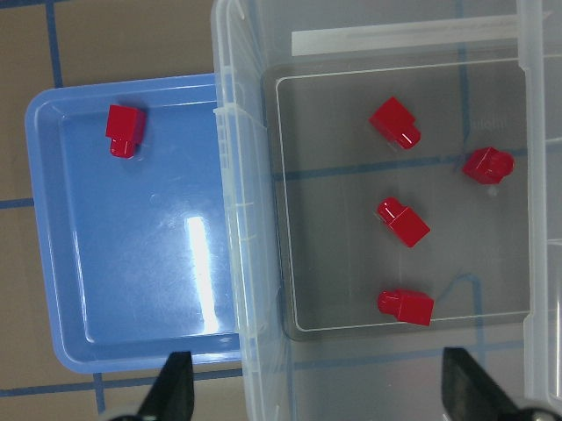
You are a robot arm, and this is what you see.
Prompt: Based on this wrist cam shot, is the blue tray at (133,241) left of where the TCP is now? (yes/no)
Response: yes

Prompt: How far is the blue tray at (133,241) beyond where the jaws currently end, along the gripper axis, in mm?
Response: 337 mm more.

